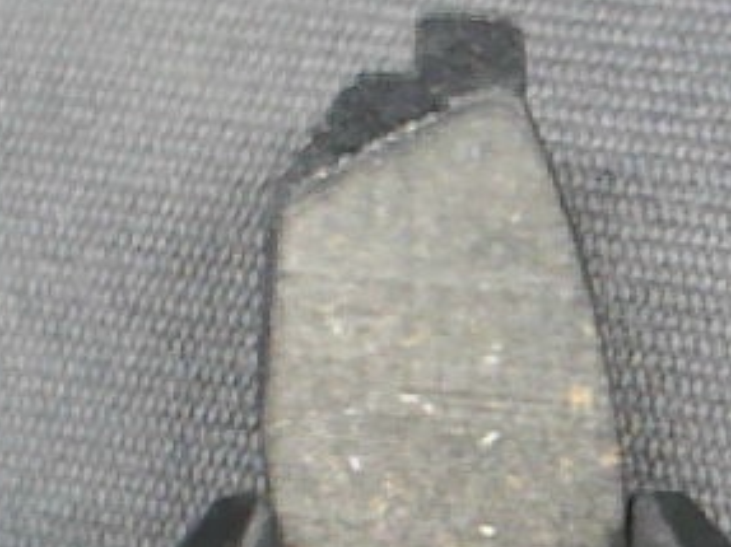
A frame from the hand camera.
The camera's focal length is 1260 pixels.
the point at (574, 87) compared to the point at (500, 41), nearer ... point at (500, 41)
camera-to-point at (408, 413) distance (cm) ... 11.7
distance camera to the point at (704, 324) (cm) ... 14.6
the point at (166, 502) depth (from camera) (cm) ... 16.0
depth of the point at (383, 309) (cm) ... 11.7
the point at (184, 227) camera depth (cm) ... 16.1
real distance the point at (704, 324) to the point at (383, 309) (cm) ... 4.8
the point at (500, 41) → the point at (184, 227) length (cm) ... 5.4
